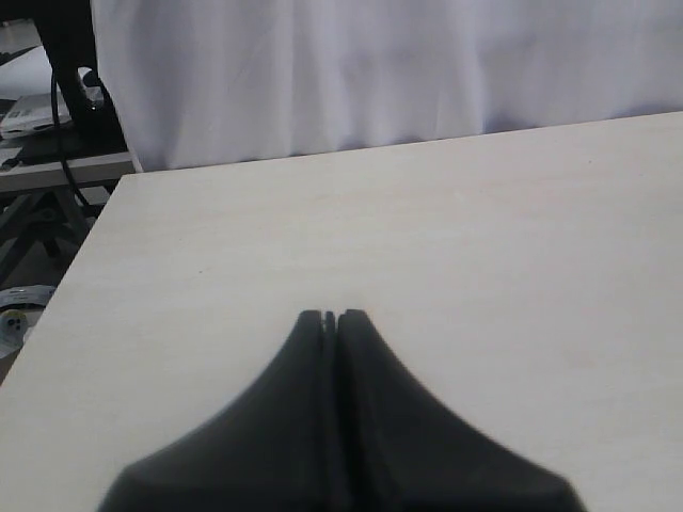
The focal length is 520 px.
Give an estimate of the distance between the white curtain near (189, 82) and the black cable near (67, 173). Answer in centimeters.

approx. 38.4 cm

